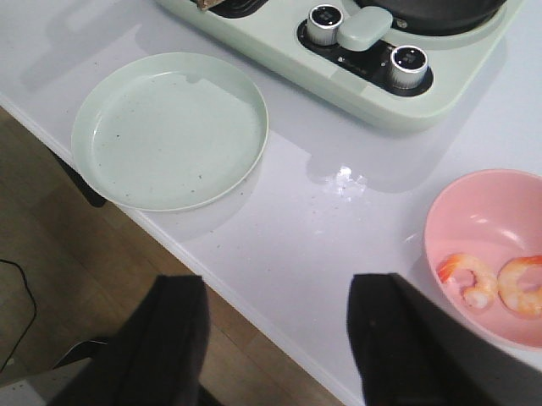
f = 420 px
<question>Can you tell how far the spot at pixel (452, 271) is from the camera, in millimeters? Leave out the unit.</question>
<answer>333</answer>
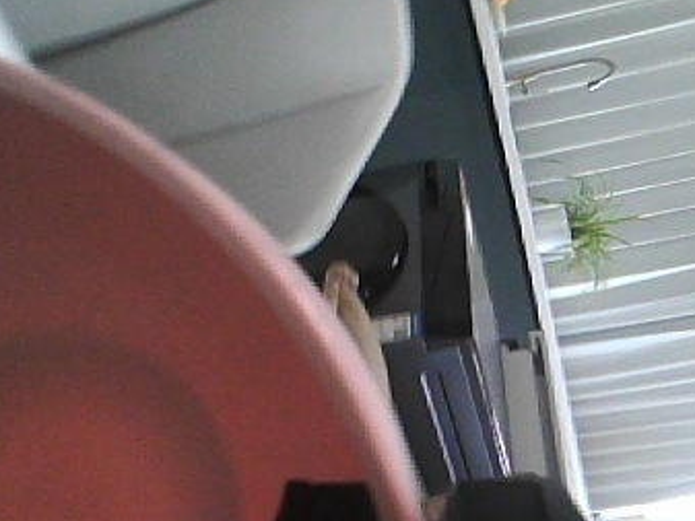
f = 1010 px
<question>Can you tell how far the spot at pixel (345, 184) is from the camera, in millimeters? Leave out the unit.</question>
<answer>1040</answer>
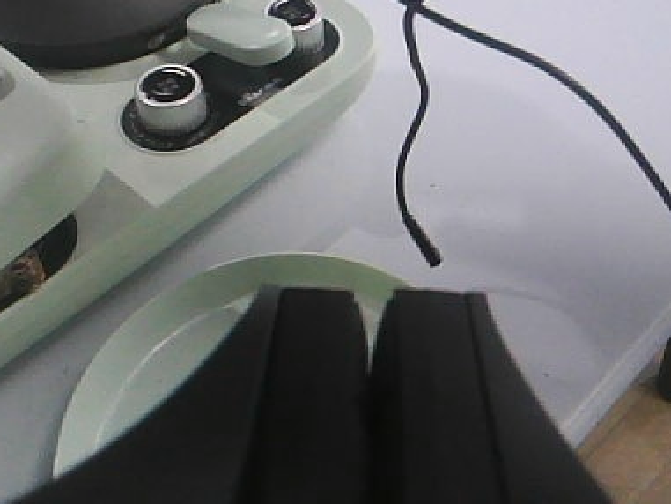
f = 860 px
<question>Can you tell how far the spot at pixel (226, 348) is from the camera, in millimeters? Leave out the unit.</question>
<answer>100</answer>
